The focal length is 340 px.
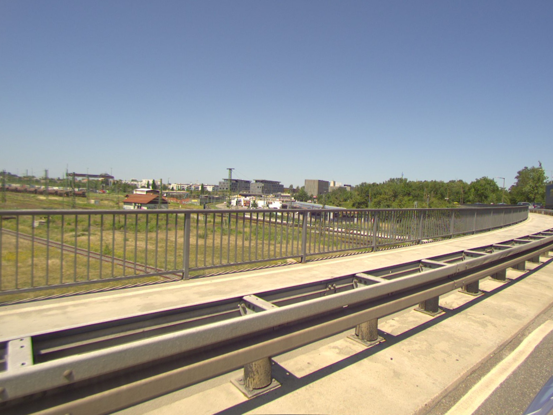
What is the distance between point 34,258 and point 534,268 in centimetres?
5074

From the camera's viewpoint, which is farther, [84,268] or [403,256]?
[84,268]

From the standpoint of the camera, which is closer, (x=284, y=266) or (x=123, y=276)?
(x=123, y=276)

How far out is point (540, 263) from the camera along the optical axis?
7366 mm

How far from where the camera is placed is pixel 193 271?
40515 mm

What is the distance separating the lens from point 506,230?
47.0ft

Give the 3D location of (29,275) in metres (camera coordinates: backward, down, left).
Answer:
(-35.97, 6.61, 25.09)

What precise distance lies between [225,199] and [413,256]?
71330 mm

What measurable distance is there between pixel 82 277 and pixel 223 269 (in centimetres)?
1445

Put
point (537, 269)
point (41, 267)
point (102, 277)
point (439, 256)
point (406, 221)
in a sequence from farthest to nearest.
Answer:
point (41, 267), point (102, 277), point (406, 221), point (439, 256), point (537, 269)

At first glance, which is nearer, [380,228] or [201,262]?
[380,228]

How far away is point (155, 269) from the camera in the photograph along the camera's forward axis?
41984 mm

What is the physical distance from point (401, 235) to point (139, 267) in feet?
132

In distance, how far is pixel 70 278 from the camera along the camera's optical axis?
35.2m

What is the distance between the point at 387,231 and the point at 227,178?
69907mm

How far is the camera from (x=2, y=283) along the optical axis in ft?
108

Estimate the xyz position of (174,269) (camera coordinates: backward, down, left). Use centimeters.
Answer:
(-4145, 707, 1212)

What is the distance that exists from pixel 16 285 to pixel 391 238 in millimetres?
36456

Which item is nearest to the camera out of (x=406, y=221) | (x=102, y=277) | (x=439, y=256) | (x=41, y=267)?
(x=439, y=256)

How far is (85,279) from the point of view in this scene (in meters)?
34.8

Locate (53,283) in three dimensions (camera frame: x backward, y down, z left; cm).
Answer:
(-3331, 686, 2105)

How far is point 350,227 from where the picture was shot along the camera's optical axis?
7400 mm

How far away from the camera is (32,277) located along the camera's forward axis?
3533 centimetres
